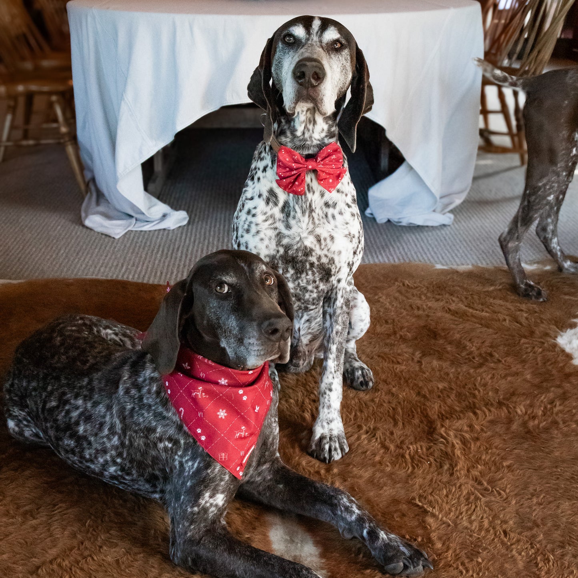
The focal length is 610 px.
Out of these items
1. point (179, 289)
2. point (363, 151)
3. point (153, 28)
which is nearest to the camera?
point (179, 289)

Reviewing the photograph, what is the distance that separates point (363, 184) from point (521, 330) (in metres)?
1.94

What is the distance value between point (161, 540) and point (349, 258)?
103 centimetres

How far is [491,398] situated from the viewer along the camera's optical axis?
7.35ft

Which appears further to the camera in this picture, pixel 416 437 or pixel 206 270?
pixel 416 437

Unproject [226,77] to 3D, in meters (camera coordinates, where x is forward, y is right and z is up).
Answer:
(3.18, -0.32, 1.10)

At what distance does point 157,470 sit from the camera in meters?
1.63

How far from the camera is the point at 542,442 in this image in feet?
6.64

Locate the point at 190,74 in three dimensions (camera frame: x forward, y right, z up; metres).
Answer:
(3.16, -0.51, 1.11)

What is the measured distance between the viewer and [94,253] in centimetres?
342

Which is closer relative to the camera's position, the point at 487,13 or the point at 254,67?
the point at 254,67

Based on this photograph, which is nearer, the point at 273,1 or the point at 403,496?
the point at 403,496

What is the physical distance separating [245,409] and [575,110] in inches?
82.2

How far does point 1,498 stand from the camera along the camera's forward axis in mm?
1779

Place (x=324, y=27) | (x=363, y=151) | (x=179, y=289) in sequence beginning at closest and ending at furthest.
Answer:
1. (x=179, y=289)
2. (x=324, y=27)
3. (x=363, y=151)

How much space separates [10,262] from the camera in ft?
10.8

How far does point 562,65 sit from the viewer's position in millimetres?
3490

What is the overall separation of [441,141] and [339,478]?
2.31 metres

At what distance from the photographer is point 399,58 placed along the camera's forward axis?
10.8ft

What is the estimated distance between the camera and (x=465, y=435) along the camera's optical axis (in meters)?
2.05

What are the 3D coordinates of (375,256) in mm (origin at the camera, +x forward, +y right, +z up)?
(3385, 476, 179)

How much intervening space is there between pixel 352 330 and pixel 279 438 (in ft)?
1.69

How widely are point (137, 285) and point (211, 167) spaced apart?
76.5 inches
